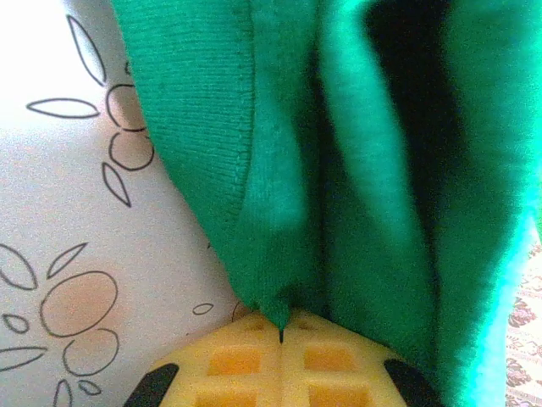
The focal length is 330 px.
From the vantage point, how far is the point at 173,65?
0.180 ft

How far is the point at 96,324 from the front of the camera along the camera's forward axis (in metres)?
0.061

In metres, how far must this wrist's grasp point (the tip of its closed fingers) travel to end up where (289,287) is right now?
0.023

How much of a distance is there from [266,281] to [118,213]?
34 millimetres

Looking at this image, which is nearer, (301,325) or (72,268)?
(72,268)

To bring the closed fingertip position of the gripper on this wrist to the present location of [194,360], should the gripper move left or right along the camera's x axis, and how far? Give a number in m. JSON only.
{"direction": "left", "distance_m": 0.018}

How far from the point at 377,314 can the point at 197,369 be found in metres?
0.039

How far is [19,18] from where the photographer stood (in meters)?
0.049

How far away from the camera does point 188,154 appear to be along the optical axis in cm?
6.1

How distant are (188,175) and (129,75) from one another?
0.86 inches

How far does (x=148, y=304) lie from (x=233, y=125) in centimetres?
4.1

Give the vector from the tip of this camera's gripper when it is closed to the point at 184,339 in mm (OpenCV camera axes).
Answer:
(-23, -3, -18)

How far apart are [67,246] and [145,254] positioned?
0.048 feet

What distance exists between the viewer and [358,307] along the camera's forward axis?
0.075 m

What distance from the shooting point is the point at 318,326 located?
80 mm

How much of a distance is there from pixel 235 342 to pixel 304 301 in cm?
2.1

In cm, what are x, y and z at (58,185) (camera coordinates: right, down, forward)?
(-3.6, -0.3, 5.4)

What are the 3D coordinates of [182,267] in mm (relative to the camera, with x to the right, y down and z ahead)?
(-21, 14, 74)

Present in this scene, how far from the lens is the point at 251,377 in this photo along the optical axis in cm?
6.0

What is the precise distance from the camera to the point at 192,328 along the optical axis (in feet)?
0.254

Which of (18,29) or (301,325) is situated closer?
(18,29)

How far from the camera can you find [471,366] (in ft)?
0.178

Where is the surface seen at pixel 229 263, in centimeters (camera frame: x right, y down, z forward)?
(-1.0, 1.3, 7.5)
